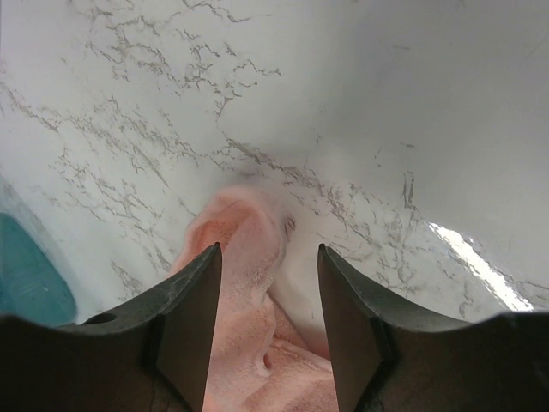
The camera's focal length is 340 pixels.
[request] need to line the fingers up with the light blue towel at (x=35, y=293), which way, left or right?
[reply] Left.
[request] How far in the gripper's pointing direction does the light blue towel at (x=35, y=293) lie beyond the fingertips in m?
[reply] 0.106 metres.
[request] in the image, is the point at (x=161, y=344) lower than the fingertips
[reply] Yes.
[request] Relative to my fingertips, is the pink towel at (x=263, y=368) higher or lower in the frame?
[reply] Lower.
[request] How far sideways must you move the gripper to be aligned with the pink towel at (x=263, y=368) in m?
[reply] Left: 0.004 metres.
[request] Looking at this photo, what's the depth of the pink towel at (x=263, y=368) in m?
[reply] 0.202 metres.
